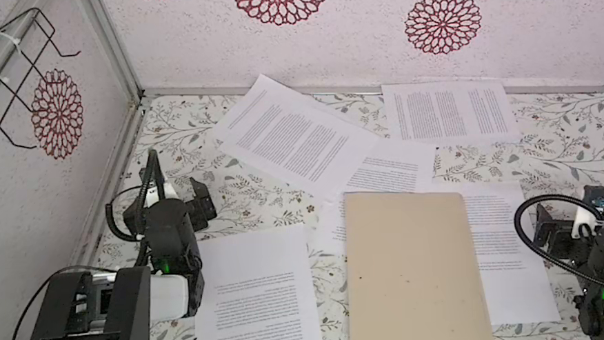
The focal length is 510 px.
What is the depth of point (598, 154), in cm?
111.9
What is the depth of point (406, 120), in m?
1.18
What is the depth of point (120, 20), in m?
1.12
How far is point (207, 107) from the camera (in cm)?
121.1
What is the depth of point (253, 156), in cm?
111.7
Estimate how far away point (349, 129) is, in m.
1.17
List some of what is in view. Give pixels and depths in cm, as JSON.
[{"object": "white printed sheet", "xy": [467, 114], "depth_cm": 119.4}]
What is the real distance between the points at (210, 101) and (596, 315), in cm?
91.2
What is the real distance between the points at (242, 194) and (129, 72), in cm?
43.5
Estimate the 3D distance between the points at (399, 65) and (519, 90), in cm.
30.0
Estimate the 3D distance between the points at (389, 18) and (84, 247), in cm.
79.3
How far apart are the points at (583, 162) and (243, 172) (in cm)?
73.4
